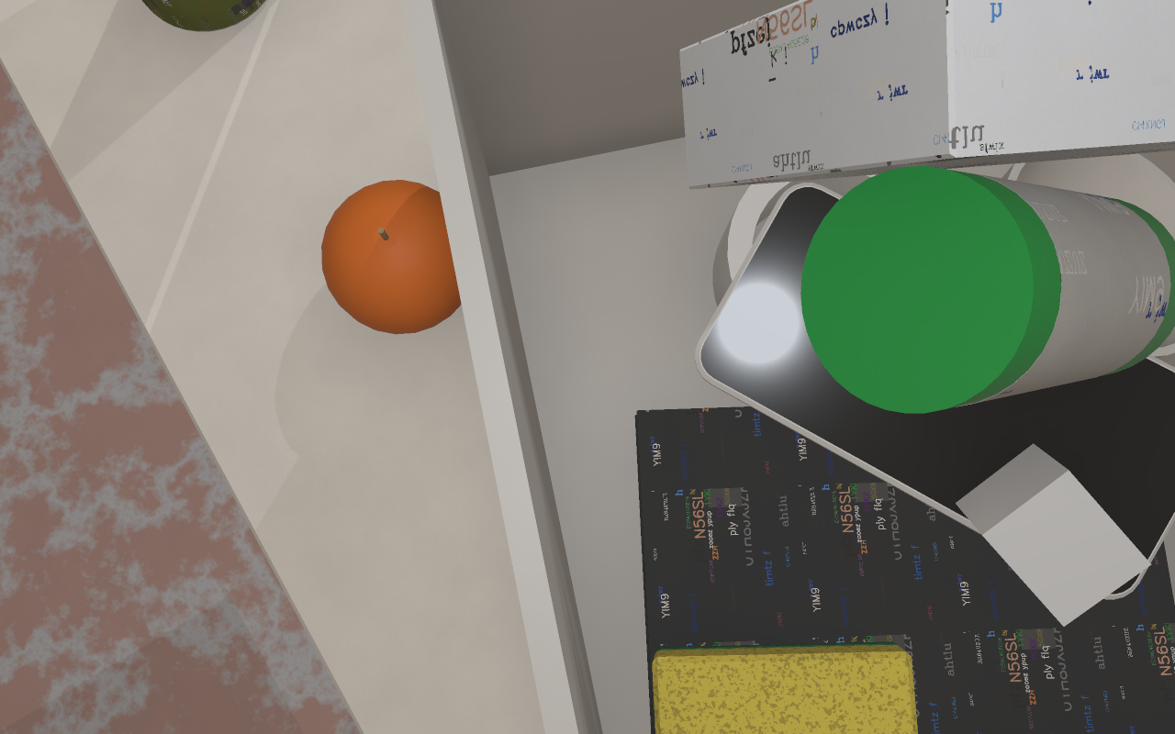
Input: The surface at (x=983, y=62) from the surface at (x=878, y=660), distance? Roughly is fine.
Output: Looks like 24 centimeters.
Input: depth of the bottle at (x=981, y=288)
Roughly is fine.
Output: Maybe 20 centimeters.
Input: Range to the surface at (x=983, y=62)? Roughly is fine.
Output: Close to 17 centimeters.
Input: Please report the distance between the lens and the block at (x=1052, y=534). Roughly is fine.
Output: It's 27 centimeters away.
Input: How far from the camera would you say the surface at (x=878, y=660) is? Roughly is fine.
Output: That's 34 centimeters.
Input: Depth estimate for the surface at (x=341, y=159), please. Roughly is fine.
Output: Somewhere near 47 centimeters.
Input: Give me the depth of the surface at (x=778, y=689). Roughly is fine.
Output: Roughly 34 centimeters.
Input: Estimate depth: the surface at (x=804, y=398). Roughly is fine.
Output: The surface at (x=804, y=398) sits about 31 centimeters away.
